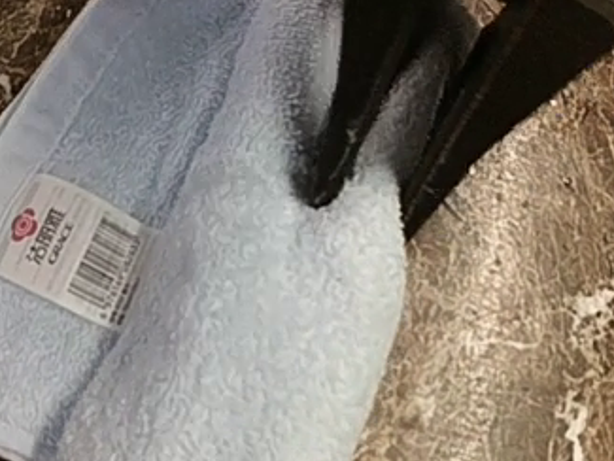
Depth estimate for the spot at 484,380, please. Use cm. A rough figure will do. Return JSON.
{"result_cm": 19}

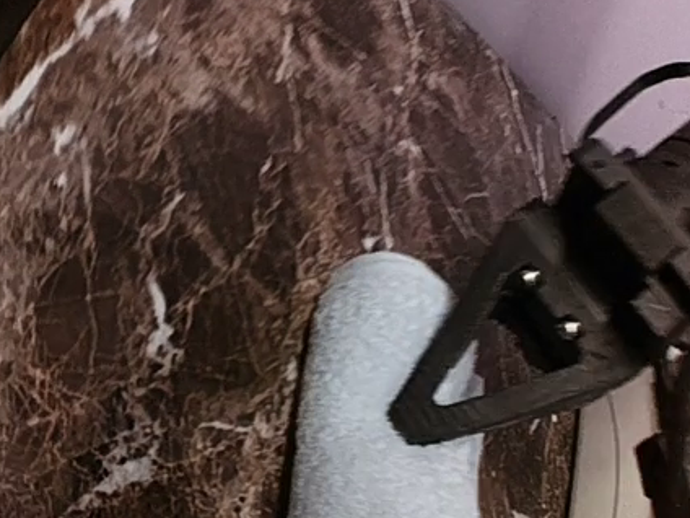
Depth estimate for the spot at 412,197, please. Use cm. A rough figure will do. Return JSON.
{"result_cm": 30}

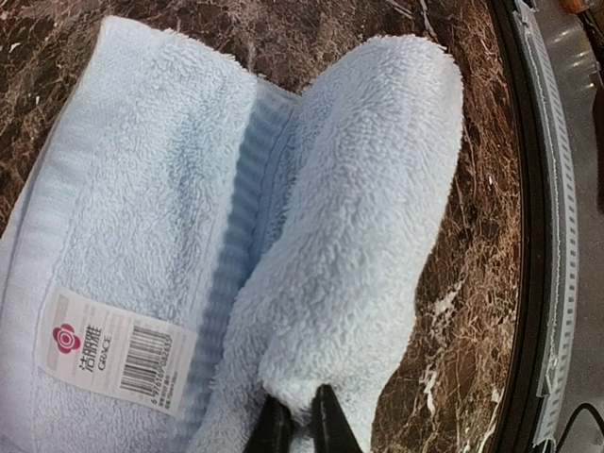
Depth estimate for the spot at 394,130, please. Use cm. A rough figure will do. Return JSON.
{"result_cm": 7}

